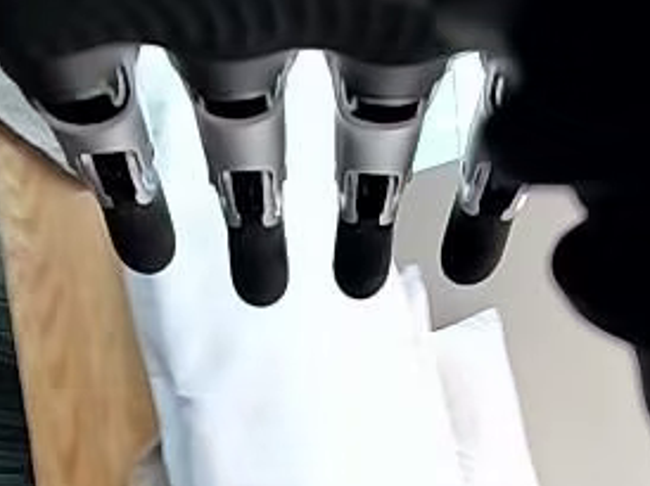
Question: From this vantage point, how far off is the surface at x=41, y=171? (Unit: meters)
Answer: 0.657 metres

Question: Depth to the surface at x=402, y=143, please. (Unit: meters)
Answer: 0.147 metres

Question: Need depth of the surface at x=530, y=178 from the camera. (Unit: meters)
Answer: 0.070 metres

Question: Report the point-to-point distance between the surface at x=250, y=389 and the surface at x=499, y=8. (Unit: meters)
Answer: 0.459 metres

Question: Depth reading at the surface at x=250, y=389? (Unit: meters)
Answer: 0.502 metres

